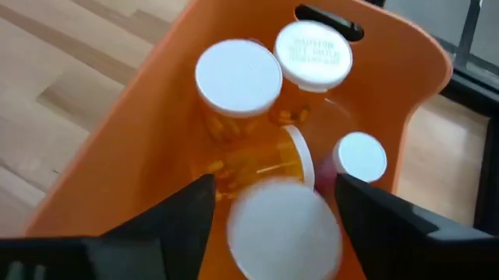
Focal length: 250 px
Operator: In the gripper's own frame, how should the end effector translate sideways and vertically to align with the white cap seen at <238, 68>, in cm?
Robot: left 1.9 and up 4.5
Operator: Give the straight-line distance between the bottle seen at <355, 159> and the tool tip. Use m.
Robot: 0.065
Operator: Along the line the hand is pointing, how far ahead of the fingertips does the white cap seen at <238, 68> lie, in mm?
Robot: 32
